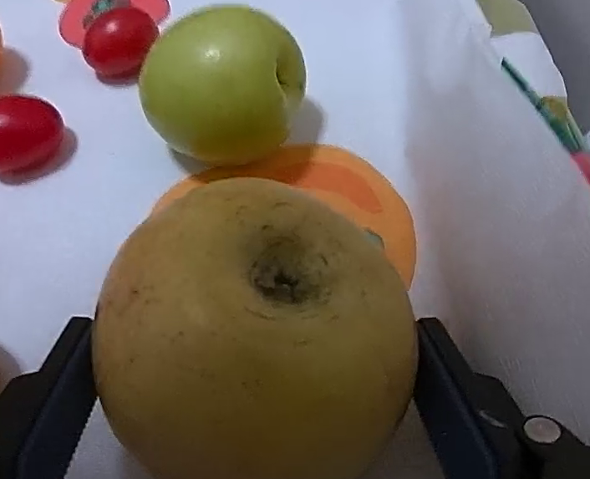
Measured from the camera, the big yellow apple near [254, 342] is 8.0 cm away.
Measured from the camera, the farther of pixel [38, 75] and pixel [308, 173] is pixel [38, 75].
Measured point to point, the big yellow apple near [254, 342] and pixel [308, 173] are 10.7 cm apart.
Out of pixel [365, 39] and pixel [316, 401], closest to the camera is pixel [316, 401].
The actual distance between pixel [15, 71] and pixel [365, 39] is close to 16.6 cm.
